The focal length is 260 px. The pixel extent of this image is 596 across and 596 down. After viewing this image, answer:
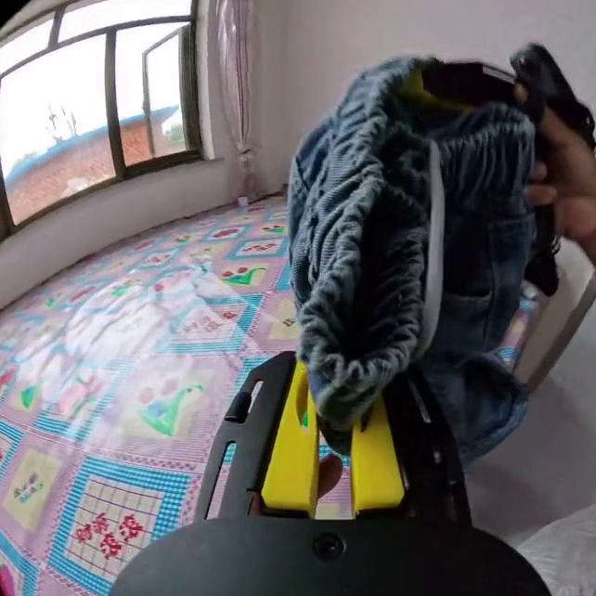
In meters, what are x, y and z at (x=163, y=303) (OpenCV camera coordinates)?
(-0.435, 0.003, 0.802)

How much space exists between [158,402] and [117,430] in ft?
0.345

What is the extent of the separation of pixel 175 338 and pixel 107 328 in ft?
0.934

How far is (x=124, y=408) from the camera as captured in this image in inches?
18.03

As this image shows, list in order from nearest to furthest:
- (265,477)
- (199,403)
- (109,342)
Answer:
(265,477) < (199,403) < (109,342)

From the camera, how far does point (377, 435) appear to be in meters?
0.070

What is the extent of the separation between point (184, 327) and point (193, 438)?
0.348 meters

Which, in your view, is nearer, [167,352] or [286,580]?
[286,580]

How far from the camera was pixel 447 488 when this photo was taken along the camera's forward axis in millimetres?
50

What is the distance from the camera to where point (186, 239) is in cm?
134.8

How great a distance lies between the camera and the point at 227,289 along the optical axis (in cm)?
85.5

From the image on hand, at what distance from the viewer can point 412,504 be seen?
4.9 centimetres

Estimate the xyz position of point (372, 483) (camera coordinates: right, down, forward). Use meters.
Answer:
(0.019, 0.049, 0.056)

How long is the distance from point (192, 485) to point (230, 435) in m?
0.382

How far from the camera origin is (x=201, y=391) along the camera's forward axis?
49.5cm

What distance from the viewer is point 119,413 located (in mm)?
446

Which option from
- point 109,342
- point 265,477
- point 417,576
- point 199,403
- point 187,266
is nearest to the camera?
point 417,576

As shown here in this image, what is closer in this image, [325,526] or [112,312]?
[325,526]

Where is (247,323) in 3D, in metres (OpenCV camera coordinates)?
(-0.134, 0.064, 0.687)

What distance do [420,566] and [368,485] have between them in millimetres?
27

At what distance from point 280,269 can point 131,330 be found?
21.30 inches

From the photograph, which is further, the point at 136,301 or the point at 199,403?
the point at 136,301

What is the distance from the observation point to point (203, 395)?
488 mm
